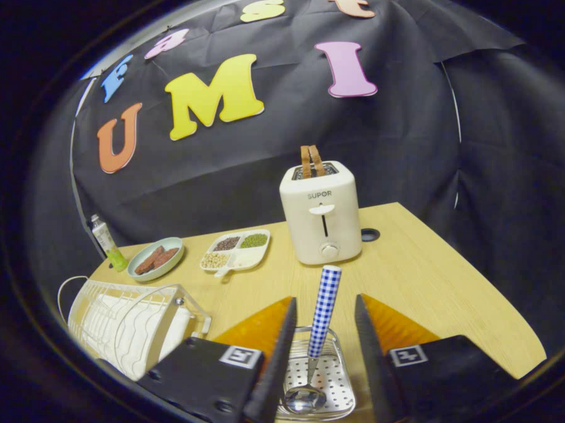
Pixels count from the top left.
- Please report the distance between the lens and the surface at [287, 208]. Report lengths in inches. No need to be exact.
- Close to 13 inches.
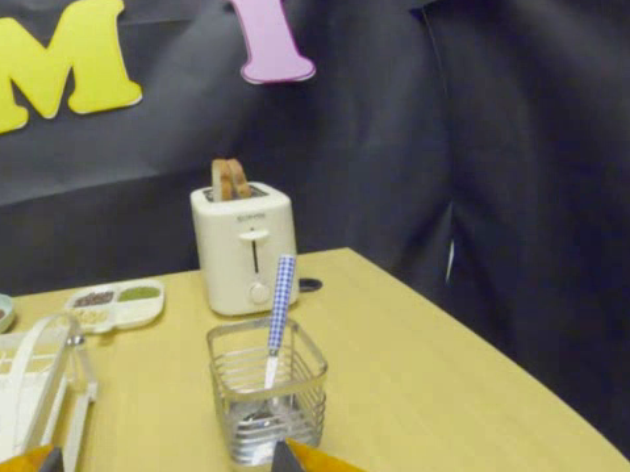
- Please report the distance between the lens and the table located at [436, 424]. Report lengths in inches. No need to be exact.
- Close to 13 inches.
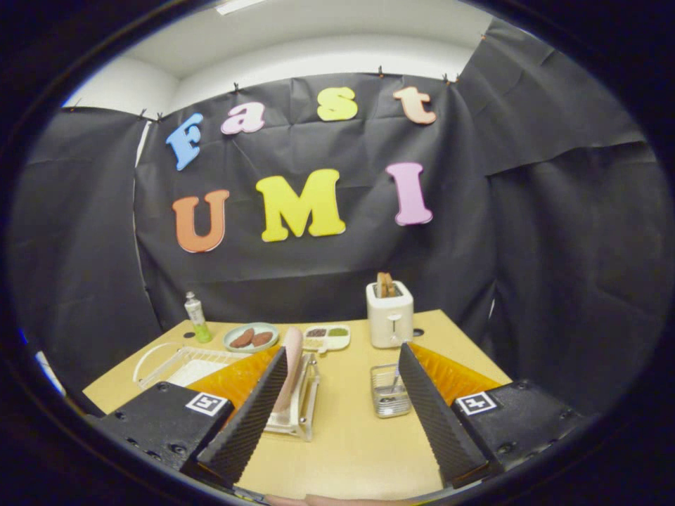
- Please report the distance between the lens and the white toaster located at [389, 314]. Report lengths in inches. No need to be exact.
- Close to 23 inches.
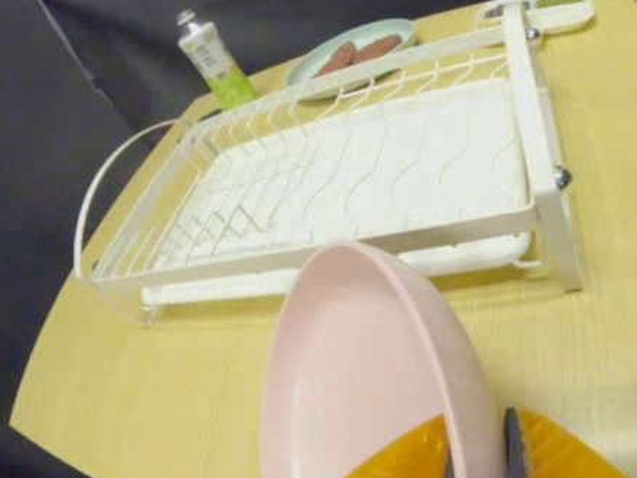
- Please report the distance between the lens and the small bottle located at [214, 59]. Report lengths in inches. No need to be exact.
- Close to 25 inches.
